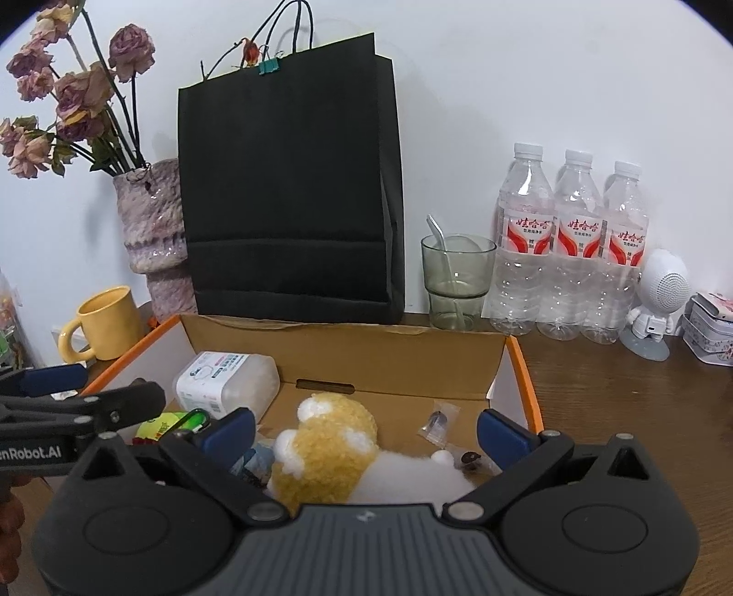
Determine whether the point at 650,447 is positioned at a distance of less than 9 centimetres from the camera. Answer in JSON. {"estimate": false}
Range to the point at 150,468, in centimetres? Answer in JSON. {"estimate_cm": 7.2}
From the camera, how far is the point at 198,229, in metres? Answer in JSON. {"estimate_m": 0.358}
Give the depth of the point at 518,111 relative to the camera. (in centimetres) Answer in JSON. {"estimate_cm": 30.5}
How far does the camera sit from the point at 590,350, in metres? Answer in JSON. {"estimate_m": 0.354}
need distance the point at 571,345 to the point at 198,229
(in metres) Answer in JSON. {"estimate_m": 0.473}
